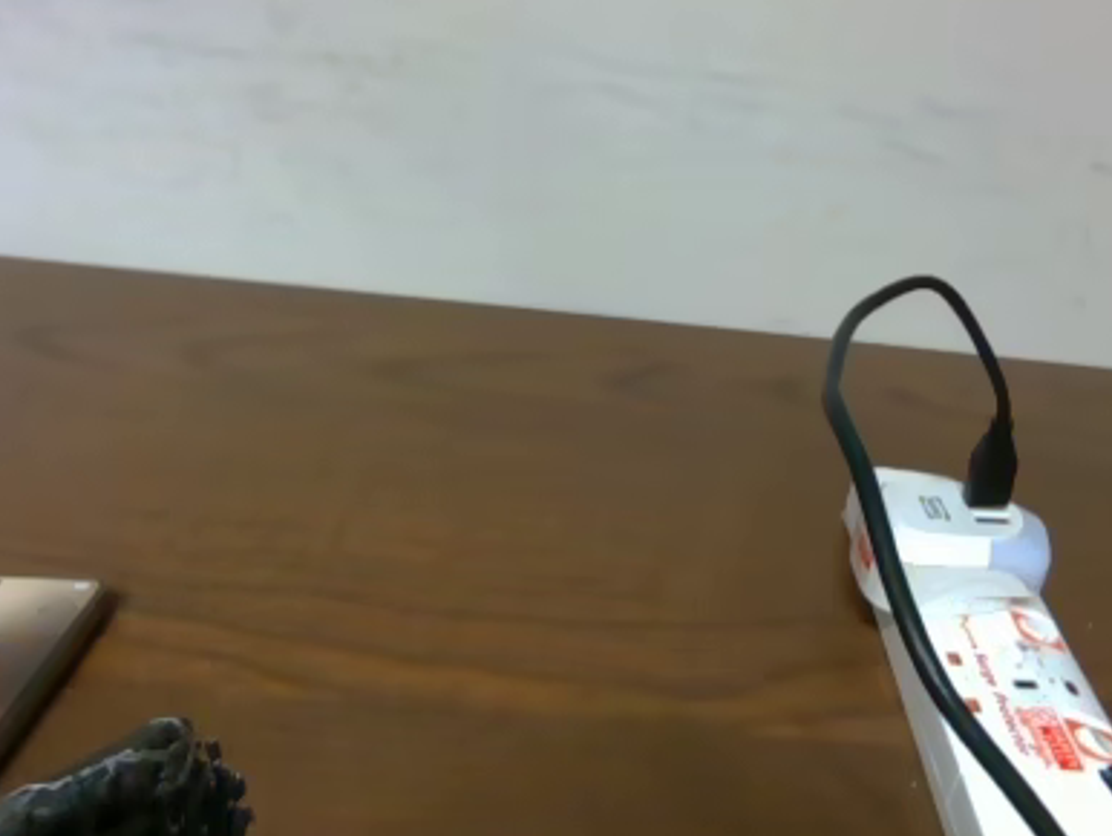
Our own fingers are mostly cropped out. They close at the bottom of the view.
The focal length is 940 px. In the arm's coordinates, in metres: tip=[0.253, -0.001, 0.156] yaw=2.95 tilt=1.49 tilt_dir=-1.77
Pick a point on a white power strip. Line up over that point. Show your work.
White power strip: at (1001, 704)
Spot straight below the gripper: below the picture
Offset right in the picture ≈ 0.117 m
Offset up in the picture ≈ 0.157 m
Picture right, in the arm's axes = (cos(yaw), sin(yaw)) = (cos(2.95), sin(2.95)) = (-0.982, 0.190)
Picture up, in the arm's axes = (-sin(yaw), cos(yaw)) = (-0.190, -0.982)
Move = offset right × picture right + offset up × picture up = 0.117 × (-0.982, 0.190) + 0.157 × (-0.190, -0.982) = (-0.145, -0.132) m
Goal = tip + move = (0.253, -0.001) + (-0.145, -0.132) = (0.108, -0.133) m
Distance to move = √((-0.145)² + (-0.132)²) = 0.196 m
Lined up already (within 0.02 m)? 0.196 ≥ 0.02, so no
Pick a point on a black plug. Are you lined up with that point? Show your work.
Black plug: at (998, 471)
Spot straight below the gripper: below the picture
Offset right in the picture ≈ 0.129 m
Offset up in the picture ≈ 0.234 m
Picture right, in the arm's axes = (cos(yaw), sin(yaw)) = (cos(2.95), sin(2.95)) = (-0.982, 0.190)
Picture up, in the arm's axes = (-sin(yaw), cos(yaw)) = (-0.190, -0.982)
Move = offset right × picture right + offset up × picture up = 0.129 × (-0.982, 0.190) + 0.234 × (-0.190, -0.982) = (-0.171, -0.205) m
Goal = tip + move = (0.253, -0.001) + (-0.171, -0.205) = (0.082, -0.206) m
Distance to move = √((-0.171)² + (-0.205)²) = 0.267 m
Lined up (within 0.02 m)? 0.267 ≥ 0.02, so no
